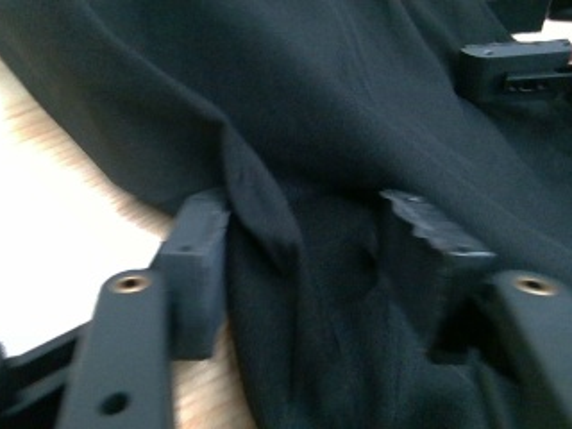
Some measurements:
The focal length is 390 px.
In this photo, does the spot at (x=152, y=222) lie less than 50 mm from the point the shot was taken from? nope
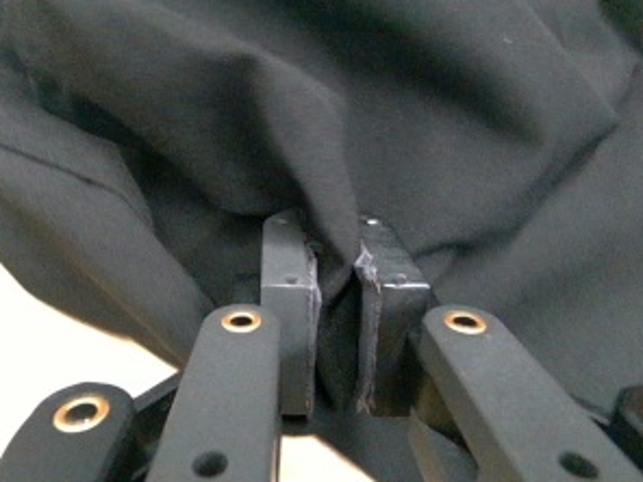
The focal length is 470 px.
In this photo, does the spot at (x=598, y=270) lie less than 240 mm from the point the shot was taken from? yep
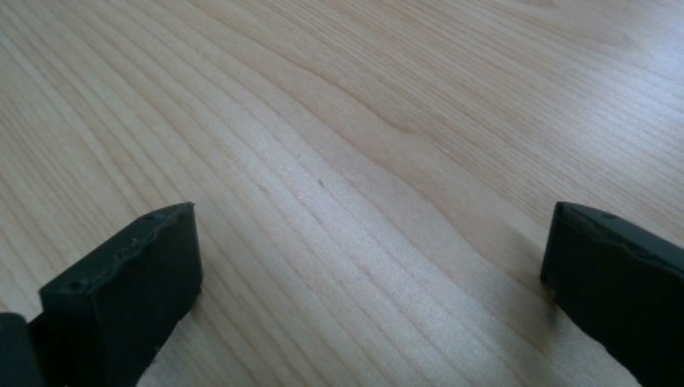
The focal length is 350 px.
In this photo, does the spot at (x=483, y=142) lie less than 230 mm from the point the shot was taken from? yep
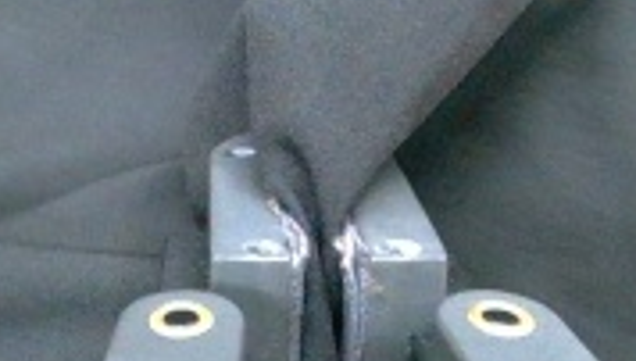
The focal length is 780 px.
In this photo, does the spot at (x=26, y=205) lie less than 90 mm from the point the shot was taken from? nope
